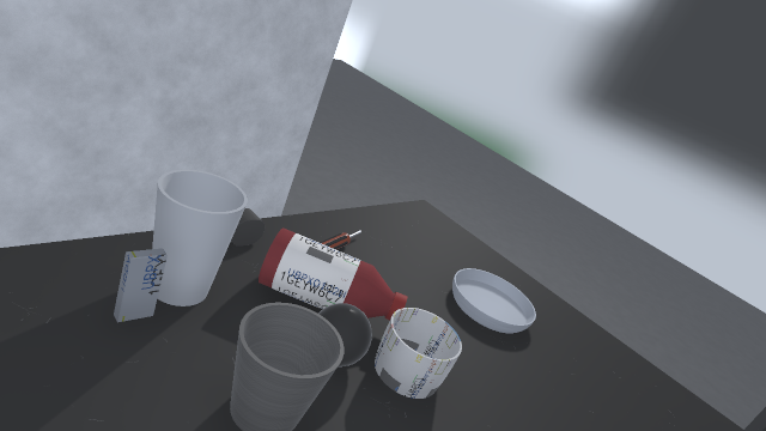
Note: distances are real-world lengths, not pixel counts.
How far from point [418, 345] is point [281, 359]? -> Approximately 16.4 centimetres.
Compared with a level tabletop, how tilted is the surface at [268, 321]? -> Approximately 81 degrees.
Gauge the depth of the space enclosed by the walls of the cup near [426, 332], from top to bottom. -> Approximately 4.8 centimetres.
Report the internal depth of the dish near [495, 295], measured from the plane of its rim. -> Approximately 1.5 centimetres.
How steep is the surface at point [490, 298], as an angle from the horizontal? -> Approximately 0 degrees.
